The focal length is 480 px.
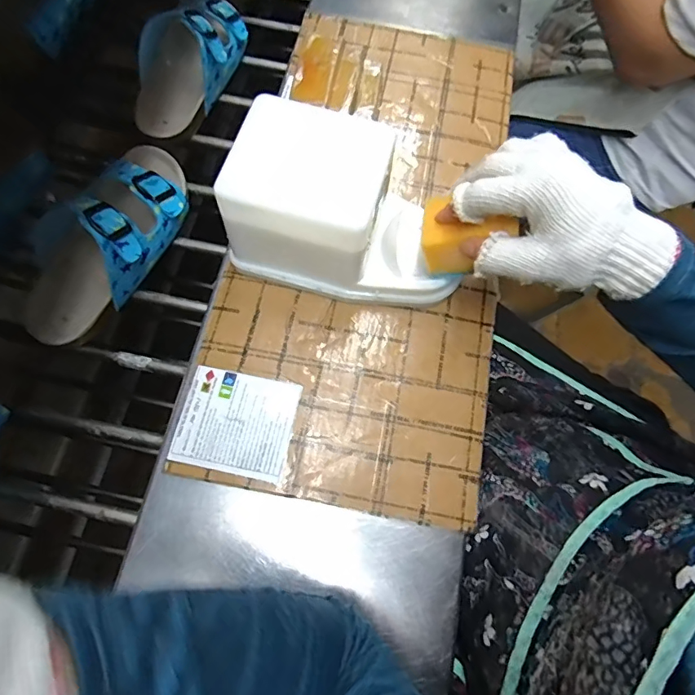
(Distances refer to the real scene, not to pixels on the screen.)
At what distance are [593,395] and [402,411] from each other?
8.93 inches

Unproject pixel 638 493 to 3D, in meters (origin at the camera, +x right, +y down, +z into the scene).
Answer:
(0.215, 0.108, 0.356)

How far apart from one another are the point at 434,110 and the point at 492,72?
0.090 metres

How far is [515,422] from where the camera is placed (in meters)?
0.455

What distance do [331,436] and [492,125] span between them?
0.353 metres

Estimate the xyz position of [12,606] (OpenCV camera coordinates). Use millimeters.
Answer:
(-86, 66, 123)

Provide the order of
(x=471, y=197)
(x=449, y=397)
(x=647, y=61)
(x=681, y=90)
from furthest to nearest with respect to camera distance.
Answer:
(x=681, y=90)
(x=647, y=61)
(x=449, y=397)
(x=471, y=197)

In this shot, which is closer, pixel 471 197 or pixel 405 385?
pixel 471 197

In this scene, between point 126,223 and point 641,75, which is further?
point 641,75

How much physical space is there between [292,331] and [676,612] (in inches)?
11.56

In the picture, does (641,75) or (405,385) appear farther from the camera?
(641,75)

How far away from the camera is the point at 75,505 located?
39.2 cm

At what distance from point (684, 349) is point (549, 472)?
135 millimetres

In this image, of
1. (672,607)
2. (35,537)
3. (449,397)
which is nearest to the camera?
(672,607)

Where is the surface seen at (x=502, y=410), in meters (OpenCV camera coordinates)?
(0.154, 0.063, 0.476)

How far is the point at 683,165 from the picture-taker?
0.627 metres

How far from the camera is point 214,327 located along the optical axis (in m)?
0.395

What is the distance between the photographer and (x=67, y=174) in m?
0.510

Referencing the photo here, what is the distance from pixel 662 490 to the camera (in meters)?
0.348

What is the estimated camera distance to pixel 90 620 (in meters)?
0.142

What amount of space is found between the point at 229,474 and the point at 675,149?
669 mm

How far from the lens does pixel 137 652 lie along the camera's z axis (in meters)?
0.148

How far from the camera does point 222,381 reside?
14.85 inches
